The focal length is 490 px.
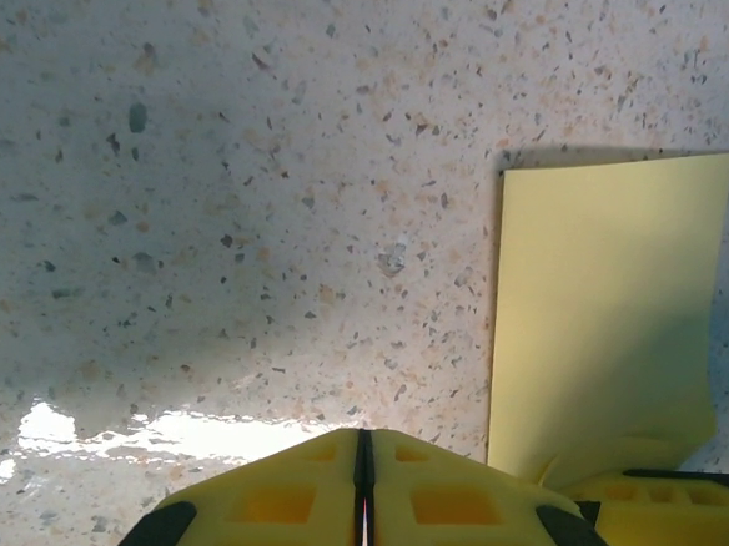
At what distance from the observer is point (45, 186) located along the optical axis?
0.090m

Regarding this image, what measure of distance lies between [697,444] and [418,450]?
0.548ft

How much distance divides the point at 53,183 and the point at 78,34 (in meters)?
0.027

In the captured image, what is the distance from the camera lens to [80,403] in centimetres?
10.1

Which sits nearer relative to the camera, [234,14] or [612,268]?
[234,14]

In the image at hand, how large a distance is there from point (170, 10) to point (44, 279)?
0.188 feet

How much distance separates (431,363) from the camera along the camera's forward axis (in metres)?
0.132

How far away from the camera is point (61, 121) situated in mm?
88

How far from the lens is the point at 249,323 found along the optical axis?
0.111 m

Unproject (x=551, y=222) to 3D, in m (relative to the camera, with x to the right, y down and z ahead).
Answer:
(0.052, -0.014, 0.137)

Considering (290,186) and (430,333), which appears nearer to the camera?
(290,186)

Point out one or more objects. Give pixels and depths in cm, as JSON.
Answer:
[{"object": "sheet", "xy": [602, 313], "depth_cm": 15.3}]

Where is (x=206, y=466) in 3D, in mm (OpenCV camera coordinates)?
(-38, 46, 115)

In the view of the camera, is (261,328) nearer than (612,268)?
Yes

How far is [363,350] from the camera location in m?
0.123

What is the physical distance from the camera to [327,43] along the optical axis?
0.103 metres

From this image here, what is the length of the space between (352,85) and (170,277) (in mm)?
57

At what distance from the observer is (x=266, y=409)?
11.7 centimetres
